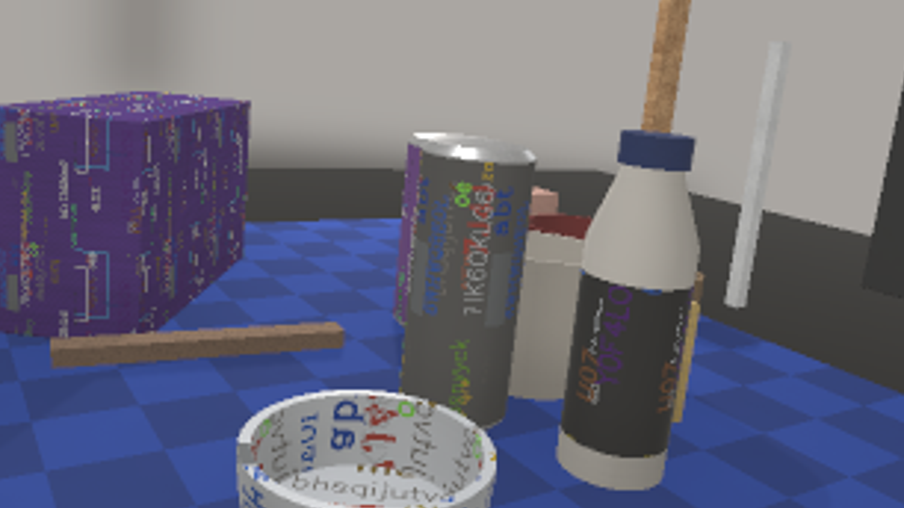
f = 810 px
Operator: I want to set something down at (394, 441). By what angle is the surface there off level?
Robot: 81 deg.
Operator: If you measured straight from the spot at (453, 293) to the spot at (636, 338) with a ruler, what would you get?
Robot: 8.1 cm.
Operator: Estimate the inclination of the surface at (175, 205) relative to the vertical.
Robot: 0 deg.
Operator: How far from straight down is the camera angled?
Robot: 76 deg.
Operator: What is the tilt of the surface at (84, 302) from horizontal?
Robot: 90 deg.
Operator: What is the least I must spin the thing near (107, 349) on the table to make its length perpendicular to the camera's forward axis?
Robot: 26 deg.
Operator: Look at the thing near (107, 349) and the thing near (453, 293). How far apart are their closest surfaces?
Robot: 7.1 cm.
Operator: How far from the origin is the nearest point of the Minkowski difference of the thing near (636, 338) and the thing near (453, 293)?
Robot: 2.9 cm.
